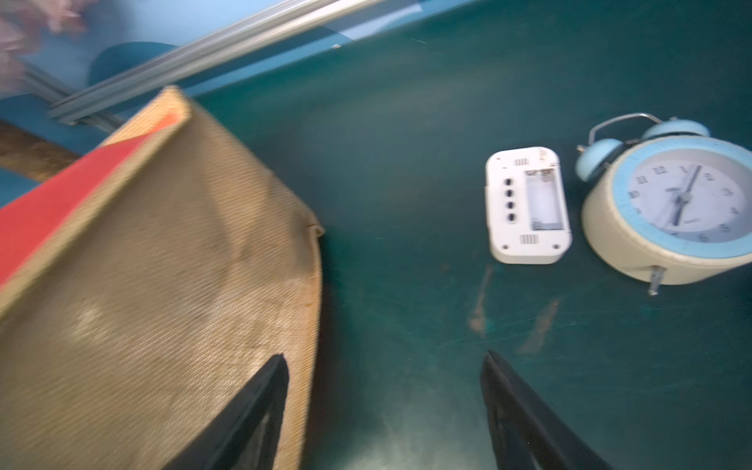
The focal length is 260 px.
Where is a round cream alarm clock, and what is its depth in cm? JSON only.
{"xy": [671, 212], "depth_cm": 16.4}
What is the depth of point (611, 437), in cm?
17.2
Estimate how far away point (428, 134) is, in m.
0.309
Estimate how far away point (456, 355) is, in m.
0.220
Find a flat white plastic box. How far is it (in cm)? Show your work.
Position in the image: (528, 205)
Edges: (519, 149), (533, 264)
Size in the image = √((533 − 519)² + (264 − 149)²) = 116 px
Real size ≈ 9.1 cm
Distance = focal length × real size ÷ size in the image = 260 × 9.1 ÷ 116 = 20.4 cm
